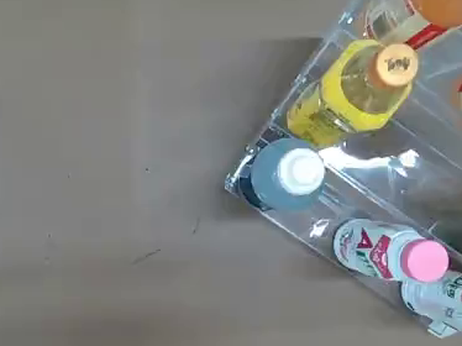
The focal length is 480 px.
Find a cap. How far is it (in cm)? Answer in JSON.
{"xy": [424, 258], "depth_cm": 43.5}
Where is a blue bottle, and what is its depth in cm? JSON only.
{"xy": [283, 178], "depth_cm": 40.7}
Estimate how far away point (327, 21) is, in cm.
61.0
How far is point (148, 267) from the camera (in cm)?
63.3
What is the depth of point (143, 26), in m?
0.608
